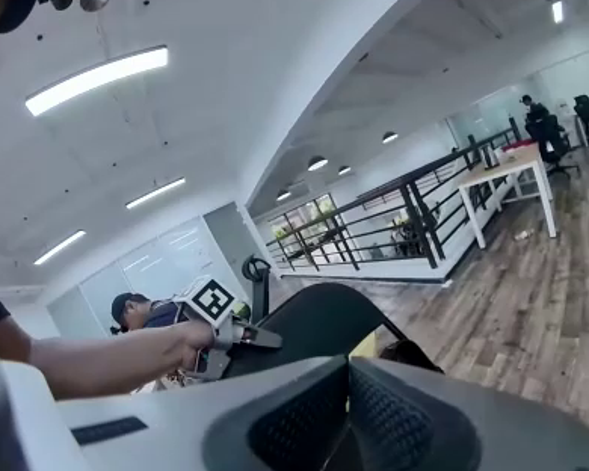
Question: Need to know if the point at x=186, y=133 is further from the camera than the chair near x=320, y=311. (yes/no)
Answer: Yes.

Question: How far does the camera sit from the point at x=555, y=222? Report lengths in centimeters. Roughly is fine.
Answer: 127 cm.

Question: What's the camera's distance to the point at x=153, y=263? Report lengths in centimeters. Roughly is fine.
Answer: 491 cm.

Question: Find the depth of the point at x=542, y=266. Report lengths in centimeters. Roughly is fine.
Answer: 101 cm.

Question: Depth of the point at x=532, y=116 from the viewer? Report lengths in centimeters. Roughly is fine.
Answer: 193 cm.

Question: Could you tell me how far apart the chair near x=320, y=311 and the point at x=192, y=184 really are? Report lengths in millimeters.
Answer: 5506 mm.

